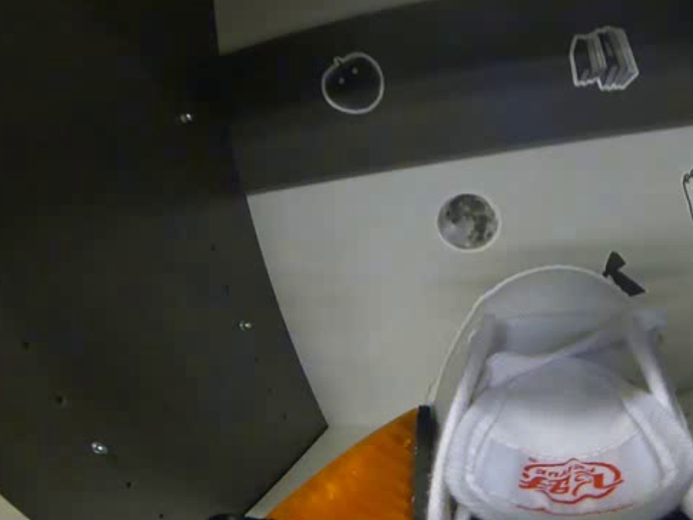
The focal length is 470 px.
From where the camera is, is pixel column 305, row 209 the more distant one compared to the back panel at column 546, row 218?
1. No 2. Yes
2.

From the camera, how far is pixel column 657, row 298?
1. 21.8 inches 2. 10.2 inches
2.

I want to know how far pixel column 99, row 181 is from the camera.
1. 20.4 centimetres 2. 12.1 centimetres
1.

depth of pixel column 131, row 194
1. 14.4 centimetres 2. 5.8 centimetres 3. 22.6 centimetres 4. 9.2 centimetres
3.

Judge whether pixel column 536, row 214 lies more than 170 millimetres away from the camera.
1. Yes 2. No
1.

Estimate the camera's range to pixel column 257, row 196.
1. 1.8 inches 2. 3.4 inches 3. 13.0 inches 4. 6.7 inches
3.

